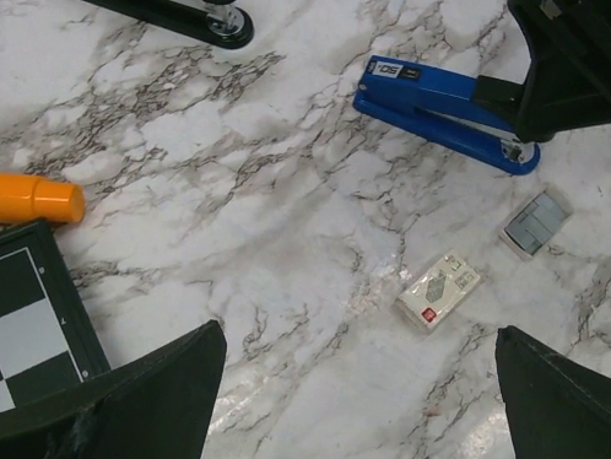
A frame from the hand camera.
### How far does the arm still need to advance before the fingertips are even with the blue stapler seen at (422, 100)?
I'd say 24.0 centimeters.

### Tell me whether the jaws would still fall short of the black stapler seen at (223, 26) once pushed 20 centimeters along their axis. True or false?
True.

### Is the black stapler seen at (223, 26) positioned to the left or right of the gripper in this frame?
left

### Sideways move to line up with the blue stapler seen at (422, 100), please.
3.8 centimeters to the right to line up with the blue stapler seen at (422, 100).

